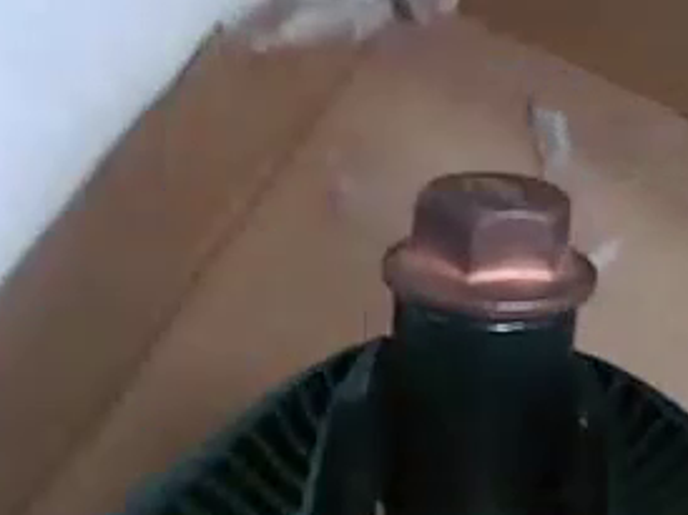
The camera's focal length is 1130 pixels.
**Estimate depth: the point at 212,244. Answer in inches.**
Approximately 6.9 in.

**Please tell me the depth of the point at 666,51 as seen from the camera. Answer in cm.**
Approximately 16.5 cm.

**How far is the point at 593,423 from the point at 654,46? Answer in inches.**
Approximately 3.0 in.

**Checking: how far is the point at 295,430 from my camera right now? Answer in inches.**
Approximately 4.5 in.

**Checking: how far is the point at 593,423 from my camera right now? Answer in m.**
Approximately 0.112 m.

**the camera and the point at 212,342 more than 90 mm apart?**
Yep.

